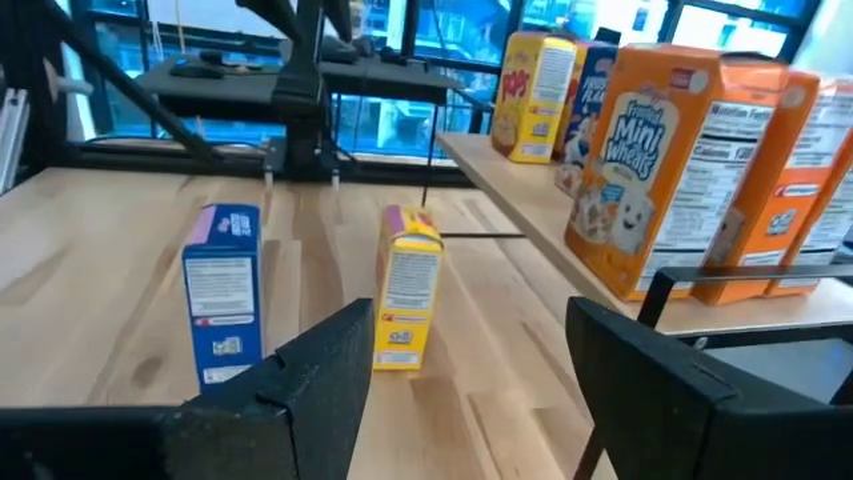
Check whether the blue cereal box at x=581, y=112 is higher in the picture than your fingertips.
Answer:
yes
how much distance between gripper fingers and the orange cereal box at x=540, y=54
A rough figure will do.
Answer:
37 centimetres
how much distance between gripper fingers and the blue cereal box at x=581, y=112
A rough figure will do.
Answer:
31 centimetres
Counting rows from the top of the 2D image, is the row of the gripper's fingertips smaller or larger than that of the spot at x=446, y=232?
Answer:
larger
